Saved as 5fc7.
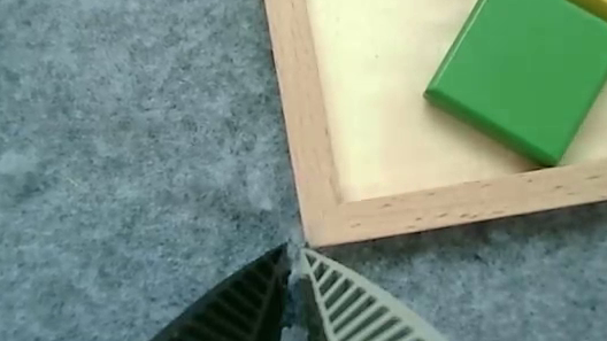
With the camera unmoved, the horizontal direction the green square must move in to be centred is left.
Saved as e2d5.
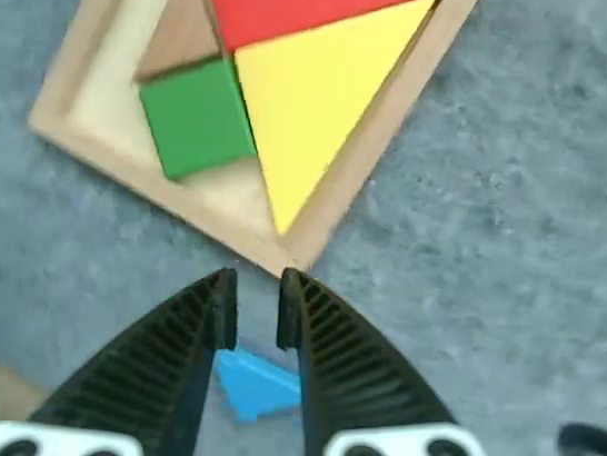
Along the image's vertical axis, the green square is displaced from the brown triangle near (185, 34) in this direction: down.
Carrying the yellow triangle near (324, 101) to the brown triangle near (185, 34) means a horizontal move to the left in the frame.
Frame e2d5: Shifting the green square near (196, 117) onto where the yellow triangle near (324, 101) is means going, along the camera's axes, 0.044 m to the right, 0.004 m up and 0.007 m back.
